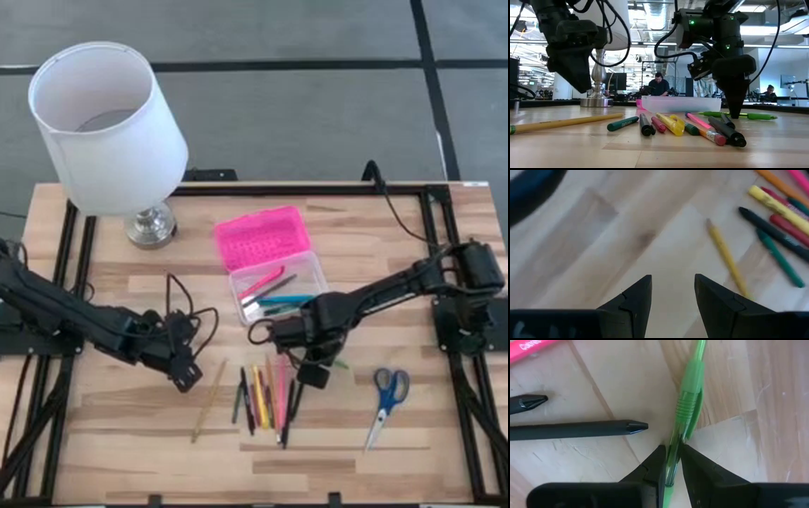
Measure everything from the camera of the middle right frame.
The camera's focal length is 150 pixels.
### Report the distance the pencil at [727, 259] lies ahead of the fingertips along the gripper's heading.
5.7 cm

### left or right of the gripper, the pencil at [727, 259]?
Right

